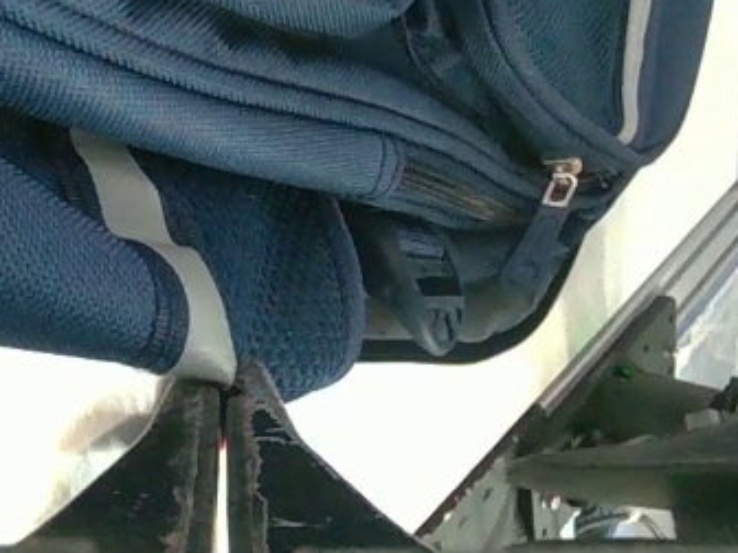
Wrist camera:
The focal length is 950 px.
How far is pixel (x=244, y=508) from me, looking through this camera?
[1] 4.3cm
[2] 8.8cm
[2]
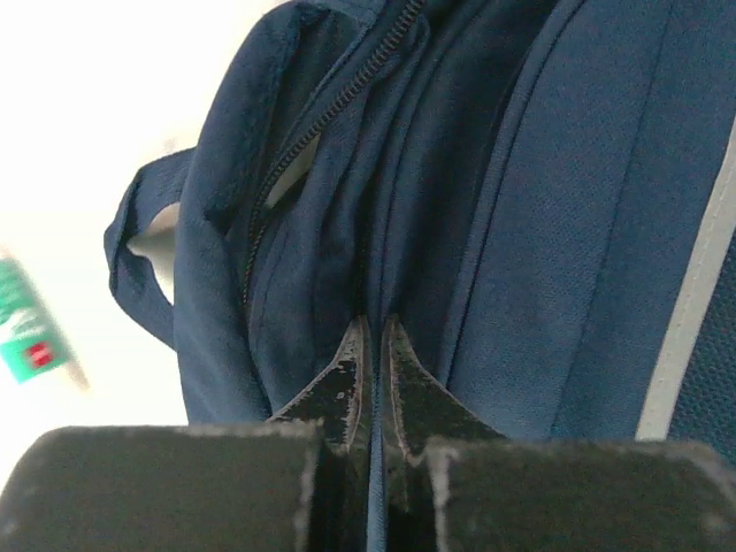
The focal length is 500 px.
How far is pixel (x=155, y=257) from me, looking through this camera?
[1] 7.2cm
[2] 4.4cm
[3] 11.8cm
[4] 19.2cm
[4]
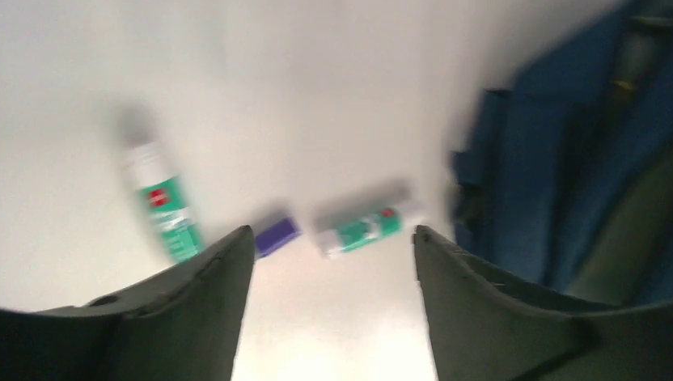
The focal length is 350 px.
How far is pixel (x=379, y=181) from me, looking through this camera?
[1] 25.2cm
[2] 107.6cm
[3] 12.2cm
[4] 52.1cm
[1]
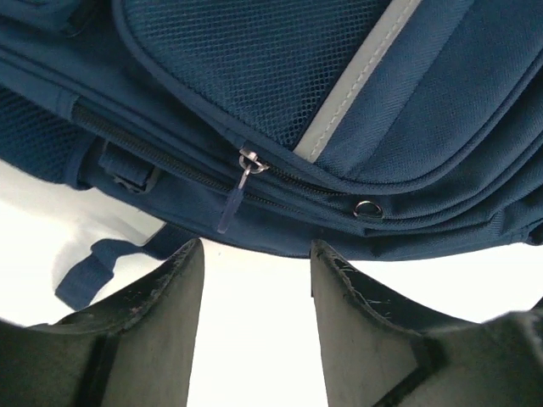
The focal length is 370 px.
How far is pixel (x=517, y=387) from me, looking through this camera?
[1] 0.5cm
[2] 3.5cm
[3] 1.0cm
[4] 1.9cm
[2]
